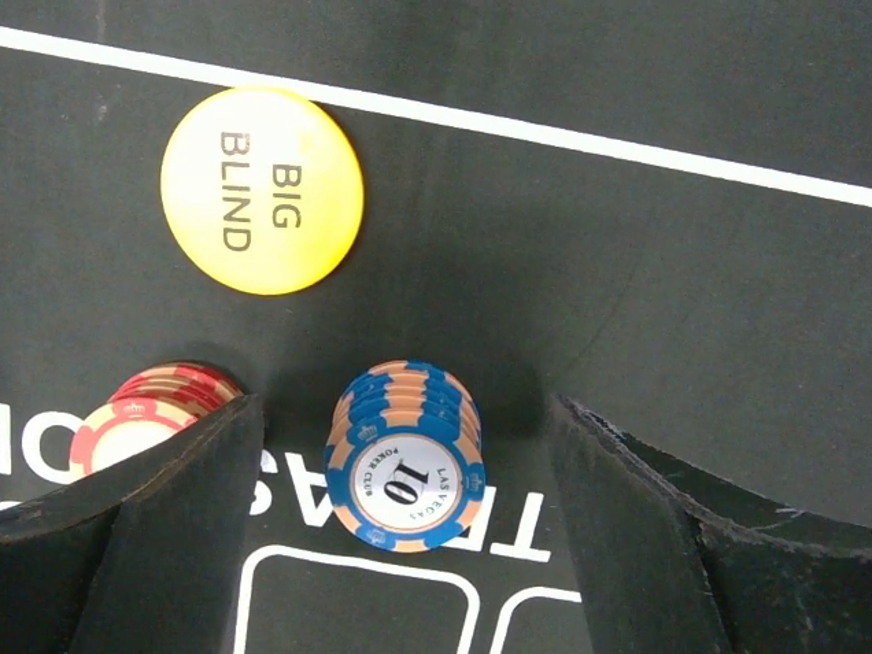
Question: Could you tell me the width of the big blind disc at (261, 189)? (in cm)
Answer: 5

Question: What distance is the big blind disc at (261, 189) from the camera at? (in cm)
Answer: 14

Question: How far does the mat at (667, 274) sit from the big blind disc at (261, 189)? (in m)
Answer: 0.10

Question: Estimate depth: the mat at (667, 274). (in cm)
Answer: 15

